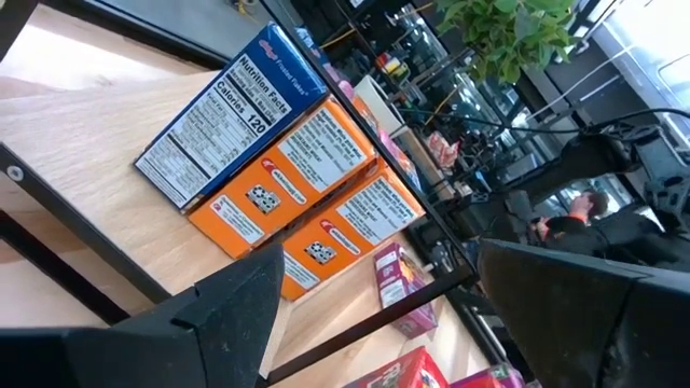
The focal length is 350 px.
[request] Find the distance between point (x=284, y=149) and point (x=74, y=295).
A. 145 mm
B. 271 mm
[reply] A
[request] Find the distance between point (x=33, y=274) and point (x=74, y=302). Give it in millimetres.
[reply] 25 mm
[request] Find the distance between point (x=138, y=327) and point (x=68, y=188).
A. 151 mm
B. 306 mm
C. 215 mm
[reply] A
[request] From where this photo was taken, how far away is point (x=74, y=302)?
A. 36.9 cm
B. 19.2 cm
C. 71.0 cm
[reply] B
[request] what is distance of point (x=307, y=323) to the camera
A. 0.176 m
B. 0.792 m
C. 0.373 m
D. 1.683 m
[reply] C
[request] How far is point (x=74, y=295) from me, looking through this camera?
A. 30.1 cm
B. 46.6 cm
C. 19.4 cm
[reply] C
